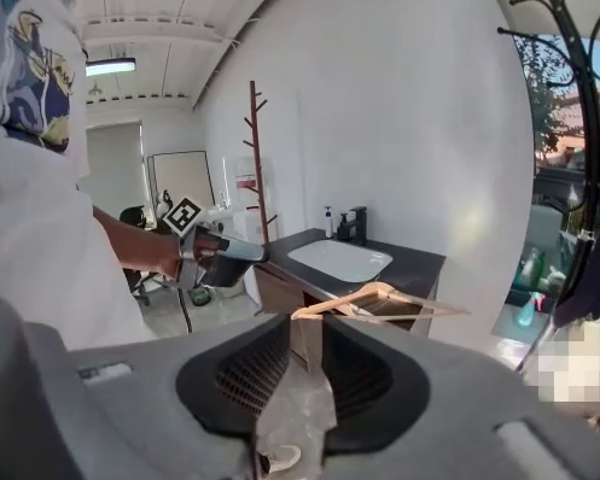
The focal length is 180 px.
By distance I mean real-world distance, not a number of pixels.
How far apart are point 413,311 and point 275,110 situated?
1446 millimetres

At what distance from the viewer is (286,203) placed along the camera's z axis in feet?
4.46

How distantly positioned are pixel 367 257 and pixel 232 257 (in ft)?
1.90

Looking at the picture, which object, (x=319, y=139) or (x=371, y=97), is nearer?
(x=371, y=97)

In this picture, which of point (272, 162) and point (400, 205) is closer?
point (400, 205)

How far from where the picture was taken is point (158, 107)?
2.42 metres

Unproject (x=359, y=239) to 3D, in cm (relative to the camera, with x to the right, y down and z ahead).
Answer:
(29.4, 0.0, 88.1)

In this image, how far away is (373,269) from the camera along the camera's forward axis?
63.2 centimetres

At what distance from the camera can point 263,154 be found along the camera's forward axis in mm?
1419

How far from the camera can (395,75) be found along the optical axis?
0.54m

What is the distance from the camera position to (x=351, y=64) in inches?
25.49

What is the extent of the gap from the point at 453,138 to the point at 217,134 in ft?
8.88

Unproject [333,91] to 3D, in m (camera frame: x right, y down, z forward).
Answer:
(0.177, -0.787, 0.777)

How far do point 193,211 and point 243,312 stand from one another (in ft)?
4.74

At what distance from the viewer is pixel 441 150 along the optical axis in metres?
0.53

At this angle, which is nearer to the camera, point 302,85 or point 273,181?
point 302,85

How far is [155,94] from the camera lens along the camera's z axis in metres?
2.18
